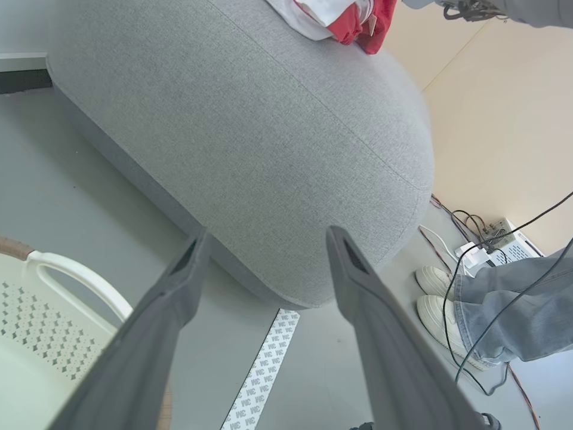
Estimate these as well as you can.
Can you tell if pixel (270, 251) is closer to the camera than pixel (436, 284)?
yep
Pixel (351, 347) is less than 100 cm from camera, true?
yep
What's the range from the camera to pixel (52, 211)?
39.1 cm
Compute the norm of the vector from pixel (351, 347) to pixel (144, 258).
42.0 cm
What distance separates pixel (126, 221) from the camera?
45.4 cm
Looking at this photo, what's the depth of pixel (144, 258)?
43.3 cm
